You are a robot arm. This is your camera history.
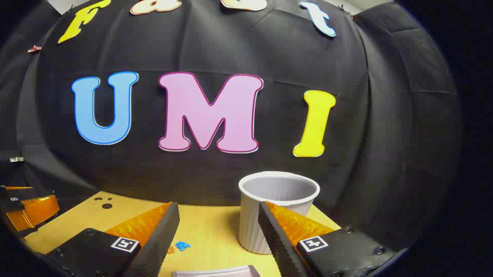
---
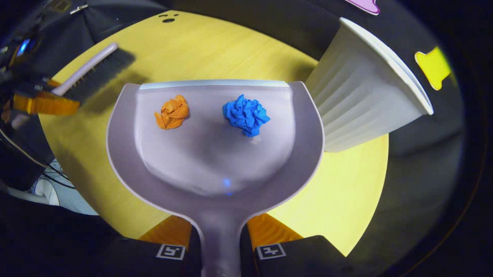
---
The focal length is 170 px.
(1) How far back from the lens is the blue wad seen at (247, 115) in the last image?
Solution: The blue wad seen at (247, 115) in the last image sits about 6.3 in away.
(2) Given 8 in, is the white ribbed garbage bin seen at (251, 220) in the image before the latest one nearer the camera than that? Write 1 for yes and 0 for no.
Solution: 0
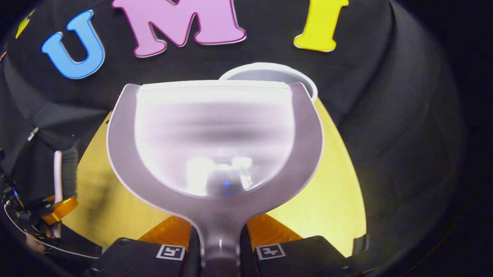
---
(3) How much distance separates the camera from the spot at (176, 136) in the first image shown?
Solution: Maybe 20.2 in.
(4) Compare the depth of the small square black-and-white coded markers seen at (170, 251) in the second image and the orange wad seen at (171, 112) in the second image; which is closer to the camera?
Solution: The small square black-and-white coded markers, it seems.
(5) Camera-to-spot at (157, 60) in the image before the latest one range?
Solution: Roughly 10.8 in from the viewpoint.
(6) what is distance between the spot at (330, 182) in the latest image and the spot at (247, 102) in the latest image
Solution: Around 16.6 in, point to point.
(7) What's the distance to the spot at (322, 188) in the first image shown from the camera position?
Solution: About 29.5 in.
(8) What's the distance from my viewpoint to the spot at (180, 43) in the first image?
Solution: Around 17.1 in.
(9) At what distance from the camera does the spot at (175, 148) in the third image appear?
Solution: 6.0 in from the camera.
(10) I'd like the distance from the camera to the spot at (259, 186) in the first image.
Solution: 19.8 in, roughly.
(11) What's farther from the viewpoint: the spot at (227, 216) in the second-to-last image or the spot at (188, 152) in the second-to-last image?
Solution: the spot at (188, 152) in the second-to-last image
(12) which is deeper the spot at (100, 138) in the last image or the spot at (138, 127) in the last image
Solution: The spot at (100, 138) in the last image, I'd say.
